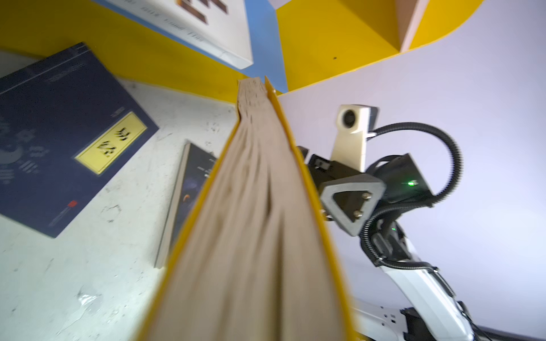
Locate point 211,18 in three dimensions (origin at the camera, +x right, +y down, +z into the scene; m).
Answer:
(-0.071, -0.175, 0.241)

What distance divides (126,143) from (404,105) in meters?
0.719

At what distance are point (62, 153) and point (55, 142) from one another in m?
0.013

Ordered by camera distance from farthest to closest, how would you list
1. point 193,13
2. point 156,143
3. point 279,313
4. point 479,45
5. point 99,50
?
point 479,45 > point 156,143 > point 99,50 > point 193,13 > point 279,313

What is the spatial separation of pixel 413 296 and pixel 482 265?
1.483 ft

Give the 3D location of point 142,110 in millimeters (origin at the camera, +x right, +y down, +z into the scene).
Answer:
(-196, -84, 301)

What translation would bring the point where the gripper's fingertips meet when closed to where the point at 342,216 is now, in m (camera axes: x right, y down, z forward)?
(0.081, -0.002, 0.113)

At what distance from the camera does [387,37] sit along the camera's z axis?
39.8cm

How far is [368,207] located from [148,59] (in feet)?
1.303

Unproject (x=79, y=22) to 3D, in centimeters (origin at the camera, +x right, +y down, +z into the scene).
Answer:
(-24.5, -17.8, 24.9)

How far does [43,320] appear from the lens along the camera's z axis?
0.670 ft

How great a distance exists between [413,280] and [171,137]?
470 millimetres

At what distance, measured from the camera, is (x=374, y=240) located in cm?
29.6

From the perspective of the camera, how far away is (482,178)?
530mm

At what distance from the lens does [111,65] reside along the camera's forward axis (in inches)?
10.87

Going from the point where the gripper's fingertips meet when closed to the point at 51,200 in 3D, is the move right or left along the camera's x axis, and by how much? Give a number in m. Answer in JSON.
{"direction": "left", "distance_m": 0.239}

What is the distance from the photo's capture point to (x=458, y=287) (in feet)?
1.914

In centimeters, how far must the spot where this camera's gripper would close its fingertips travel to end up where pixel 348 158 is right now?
20.5

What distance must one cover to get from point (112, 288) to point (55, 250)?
8.2 centimetres

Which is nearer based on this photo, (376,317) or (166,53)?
(166,53)

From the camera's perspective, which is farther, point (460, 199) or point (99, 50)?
point (460, 199)

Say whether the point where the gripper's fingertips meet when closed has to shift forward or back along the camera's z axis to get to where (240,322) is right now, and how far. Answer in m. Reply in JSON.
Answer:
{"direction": "back", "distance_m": 0.035}

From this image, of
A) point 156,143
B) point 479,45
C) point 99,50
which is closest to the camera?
point 99,50

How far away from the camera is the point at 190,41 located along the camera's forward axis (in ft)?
0.757

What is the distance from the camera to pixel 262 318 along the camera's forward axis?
6.2 cm

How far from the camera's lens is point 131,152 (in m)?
0.285
